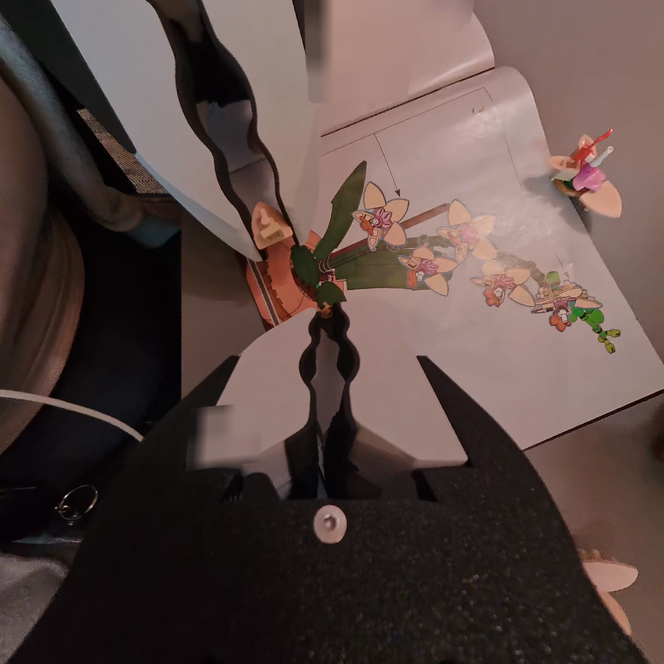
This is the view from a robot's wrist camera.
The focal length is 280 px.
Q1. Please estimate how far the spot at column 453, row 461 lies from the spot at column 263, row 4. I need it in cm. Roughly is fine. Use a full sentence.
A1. distance from the spot at column 453, row 461 to the spot at column 263, row 4 is roughly 14 cm

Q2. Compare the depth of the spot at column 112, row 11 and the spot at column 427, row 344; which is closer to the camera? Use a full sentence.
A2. Weighing the spot at column 112, row 11 against the spot at column 427, row 344 for camera distance, the nearer is the spot at column 112, row 11.

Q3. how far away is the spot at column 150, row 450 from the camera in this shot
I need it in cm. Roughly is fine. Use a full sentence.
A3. In this image, the depth of the spot at column 150, row 450 is roughly 6 cm.

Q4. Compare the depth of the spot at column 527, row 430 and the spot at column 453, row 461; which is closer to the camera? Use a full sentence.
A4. From the camera's viewpoint, the closer of the spot at column 527, row 430 and the spot at column 453, row 461 is the spot at column 453, row 461.

